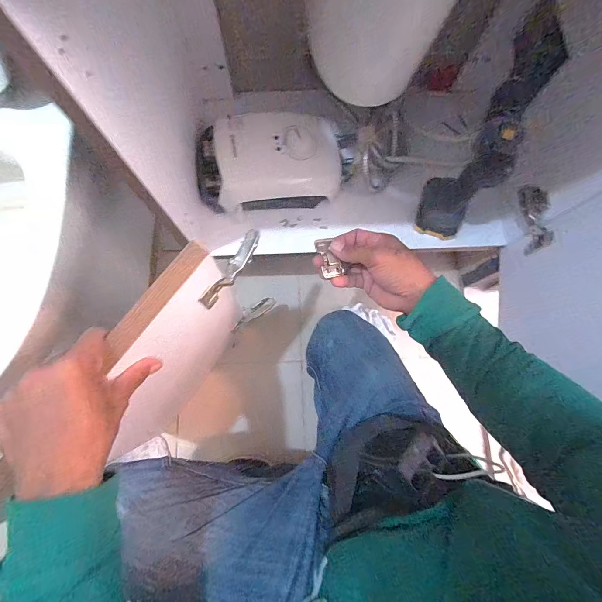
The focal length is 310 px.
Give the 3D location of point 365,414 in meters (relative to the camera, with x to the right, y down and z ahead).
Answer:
(0.099, 0.177, 0.490)

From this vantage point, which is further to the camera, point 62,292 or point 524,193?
point 524,193

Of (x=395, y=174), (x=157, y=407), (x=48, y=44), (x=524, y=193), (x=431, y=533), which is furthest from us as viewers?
(x=157, y=407)

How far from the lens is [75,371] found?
251 millimetres

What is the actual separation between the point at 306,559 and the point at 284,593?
4.1 cm

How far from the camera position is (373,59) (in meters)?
0.455

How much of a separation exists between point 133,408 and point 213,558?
0.438m

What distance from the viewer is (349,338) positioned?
63.8cm

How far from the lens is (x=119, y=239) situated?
588mm

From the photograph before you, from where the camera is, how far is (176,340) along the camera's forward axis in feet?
2.451

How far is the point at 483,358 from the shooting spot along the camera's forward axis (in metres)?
0.358

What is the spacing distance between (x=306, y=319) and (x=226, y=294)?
0.213 meters

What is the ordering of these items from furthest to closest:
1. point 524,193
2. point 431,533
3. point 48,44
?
point 524,193 > point 431,533 > point 48,44

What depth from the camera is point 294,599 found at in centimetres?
36.9

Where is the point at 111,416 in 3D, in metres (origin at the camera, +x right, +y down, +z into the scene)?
(-0.166, 0.101, 0.268)

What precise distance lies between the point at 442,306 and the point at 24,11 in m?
0.435

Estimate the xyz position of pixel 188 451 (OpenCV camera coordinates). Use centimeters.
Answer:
(-26.6, 35.5, 72.8)

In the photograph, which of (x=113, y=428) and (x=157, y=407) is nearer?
(x=113, y=428)

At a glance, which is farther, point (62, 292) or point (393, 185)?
point (393, 185)

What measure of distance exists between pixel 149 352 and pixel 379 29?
2.378ft

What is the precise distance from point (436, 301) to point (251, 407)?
55.0cm

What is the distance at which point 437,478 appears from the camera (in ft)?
1.107

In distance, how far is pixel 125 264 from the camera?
0.603 m
